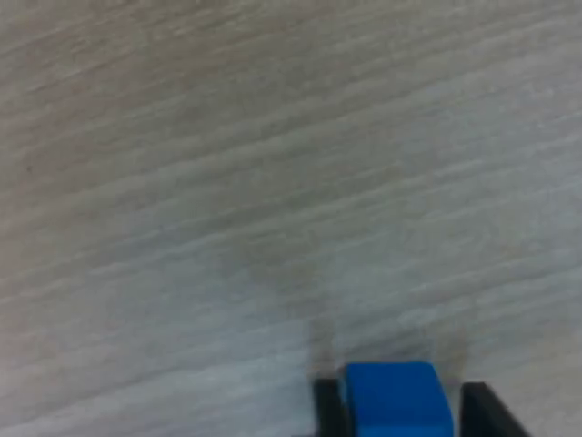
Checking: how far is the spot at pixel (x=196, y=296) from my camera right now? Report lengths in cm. 15.5 centimetres
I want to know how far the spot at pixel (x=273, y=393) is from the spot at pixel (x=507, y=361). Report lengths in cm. 7.0 centimetres
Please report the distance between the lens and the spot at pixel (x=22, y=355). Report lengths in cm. 16.2 centimetres
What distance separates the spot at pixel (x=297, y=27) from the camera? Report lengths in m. 0.128 metres
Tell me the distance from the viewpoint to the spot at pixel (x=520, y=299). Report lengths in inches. 6.2 inches
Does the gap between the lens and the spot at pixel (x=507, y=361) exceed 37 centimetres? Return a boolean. false
